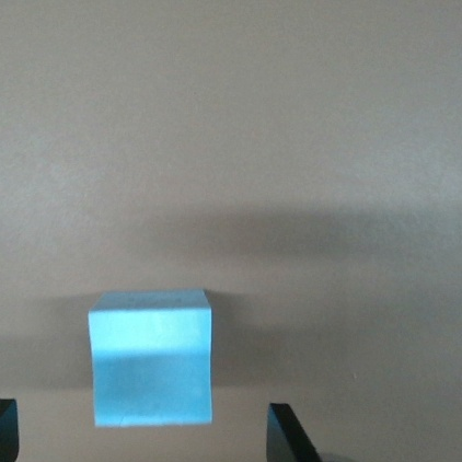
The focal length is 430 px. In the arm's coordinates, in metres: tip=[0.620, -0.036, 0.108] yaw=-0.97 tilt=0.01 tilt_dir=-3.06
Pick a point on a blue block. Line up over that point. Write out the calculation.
Blue block: pixel (150, 336)
Where the gripper would land: (148, 388)
Error right in the picture ≈ 0.002 m
Error up in the picture ≈ 0.025 m
Picture right, in the arm's axes = (cos(yaw), sin(yaw)) = (cos(-0.97), sin(-0.97)) = (0.565, -0.825)
Picture up, in the arm's axes = (-sin(yaw), cos(yaw)) = (0.825, 0.565)
Move = error right × picture right + error up × picture up = 0.002 × (0.565, -0.825) + 0.025 × (0.825, 0.565) = (0.022, 0.012) m
Target = tip + move = (0.620, -0.036) + (0.022, 0.012) = (0.642, -0.024) m
Length of the move = √(0.022² + 0.012²) = 0.025 m
Lined up before the move (within 0.02 m)? 0.025 ≥ 0.02, so no
